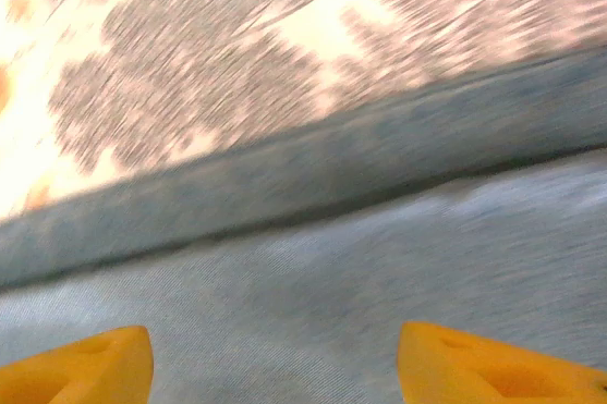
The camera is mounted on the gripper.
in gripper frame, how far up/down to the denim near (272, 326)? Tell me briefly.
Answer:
Shift 8 cm down.
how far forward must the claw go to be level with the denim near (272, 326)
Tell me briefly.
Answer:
9 cm in the pointing direction.
